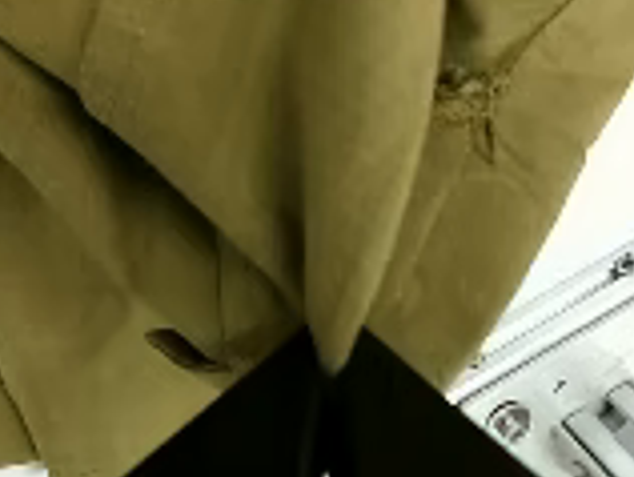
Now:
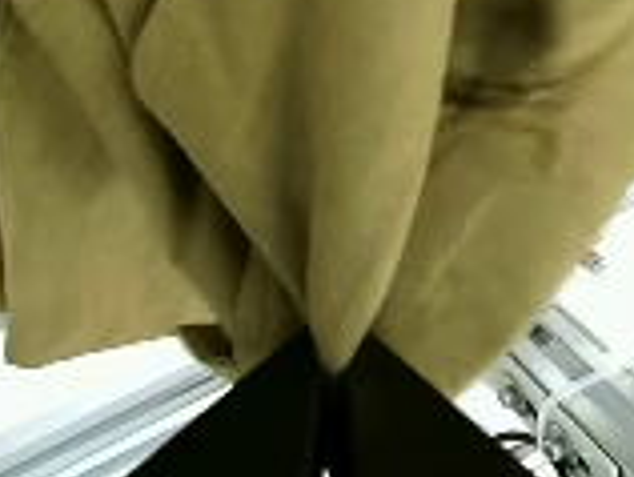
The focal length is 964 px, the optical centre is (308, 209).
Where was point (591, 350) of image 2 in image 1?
out of view
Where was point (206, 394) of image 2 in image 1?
out of view
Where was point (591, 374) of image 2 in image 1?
out of view
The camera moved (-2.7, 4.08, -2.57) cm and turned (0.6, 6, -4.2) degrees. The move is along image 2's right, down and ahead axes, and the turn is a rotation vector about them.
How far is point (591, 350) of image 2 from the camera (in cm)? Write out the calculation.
Match in image 1: out of view, so can't triangulate
Depth ≈ 41.2 cm
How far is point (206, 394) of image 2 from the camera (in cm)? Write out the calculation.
Match in image 1: out of view, so can't triangulate
Depth ≈ 38.8 cm
